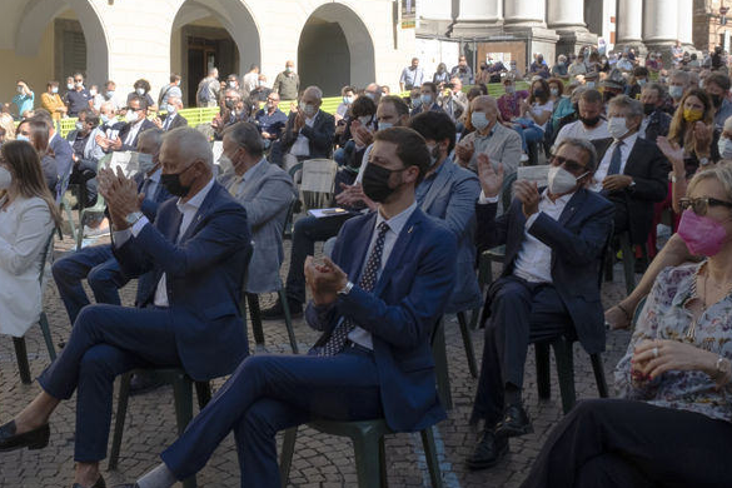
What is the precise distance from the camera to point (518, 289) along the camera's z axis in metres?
4.83

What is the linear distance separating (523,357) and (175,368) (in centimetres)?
167

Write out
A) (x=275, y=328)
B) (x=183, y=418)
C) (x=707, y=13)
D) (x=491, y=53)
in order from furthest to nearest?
(x=707, y=13), (x=491, y=53), (x=275, y=328), (x=183, y=418)

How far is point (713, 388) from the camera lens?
10.4 ft

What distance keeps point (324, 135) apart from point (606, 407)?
25.4 feet

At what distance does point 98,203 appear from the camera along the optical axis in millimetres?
10557

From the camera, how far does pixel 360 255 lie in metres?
3.98

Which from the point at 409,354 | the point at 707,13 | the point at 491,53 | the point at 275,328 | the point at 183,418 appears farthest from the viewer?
the point at 707,13

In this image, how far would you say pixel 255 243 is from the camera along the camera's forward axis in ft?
20.7

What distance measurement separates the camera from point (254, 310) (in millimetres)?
6537

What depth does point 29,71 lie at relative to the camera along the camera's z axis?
73.6ft

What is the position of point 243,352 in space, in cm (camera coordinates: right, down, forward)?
(-57, 50, 442)

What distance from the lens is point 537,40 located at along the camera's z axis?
32.0m

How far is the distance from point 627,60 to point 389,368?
97.8 feet

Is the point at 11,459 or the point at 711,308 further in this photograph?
the point at 11,459

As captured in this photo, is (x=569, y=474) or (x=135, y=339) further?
(x=135, y=339)

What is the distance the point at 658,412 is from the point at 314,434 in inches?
91.9

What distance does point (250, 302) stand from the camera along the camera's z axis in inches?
258

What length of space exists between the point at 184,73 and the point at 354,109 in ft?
58.1

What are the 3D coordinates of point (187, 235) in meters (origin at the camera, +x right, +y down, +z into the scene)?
(-0.85, -0.04, 4.49)

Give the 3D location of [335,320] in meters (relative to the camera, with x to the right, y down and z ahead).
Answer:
(-0.13, 0.30, 3.87)

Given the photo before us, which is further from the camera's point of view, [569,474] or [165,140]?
[165,140]

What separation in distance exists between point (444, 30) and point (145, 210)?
2894 centimetres
